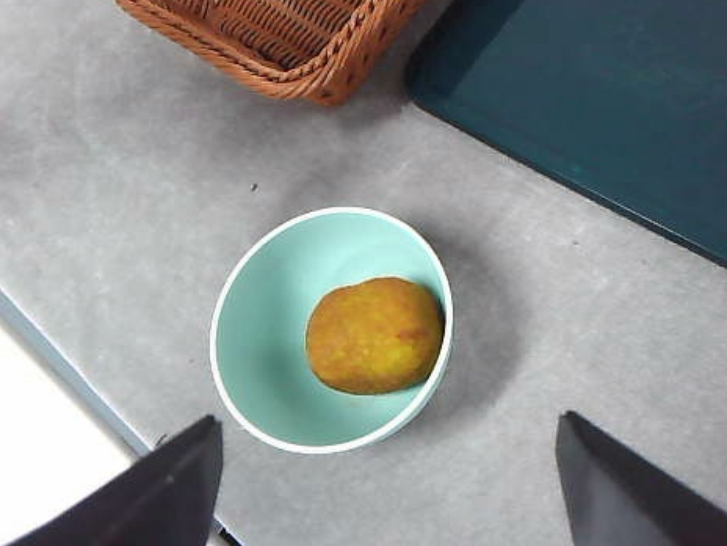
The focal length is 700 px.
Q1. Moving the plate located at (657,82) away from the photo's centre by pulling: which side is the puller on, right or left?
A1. Right

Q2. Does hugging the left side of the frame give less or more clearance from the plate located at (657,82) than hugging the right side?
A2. More

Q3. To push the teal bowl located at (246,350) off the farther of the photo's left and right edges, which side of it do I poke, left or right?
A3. Left

